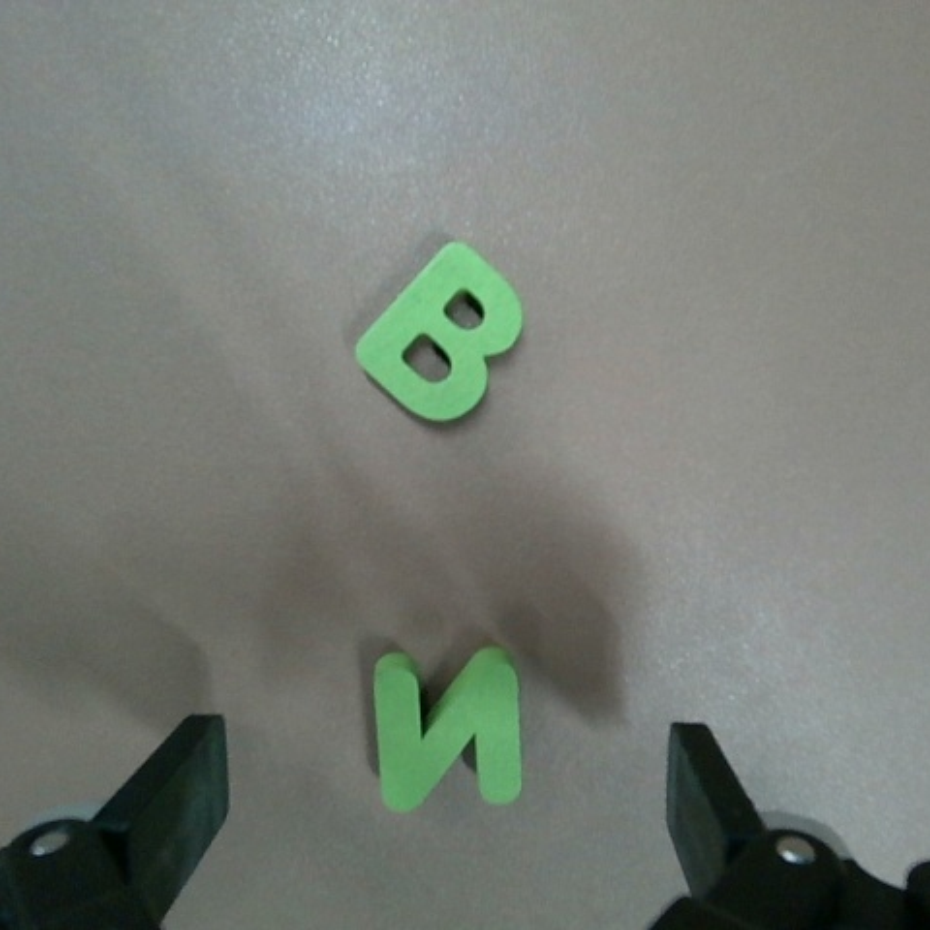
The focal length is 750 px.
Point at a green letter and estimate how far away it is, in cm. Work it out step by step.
Location: (479, 708)
Edges: (378, 733), (517, 725)
Span in the image = √((517 - 378)² + (733 - 725)²) = 139 px
Actual span ≈ 2.9 cm
Depth = focal length · actual span / span in the image = 750 · 2.9 / 139 = 15.6 cm
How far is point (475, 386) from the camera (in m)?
0.146
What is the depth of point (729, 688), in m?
0.167
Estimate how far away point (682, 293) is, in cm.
15.4
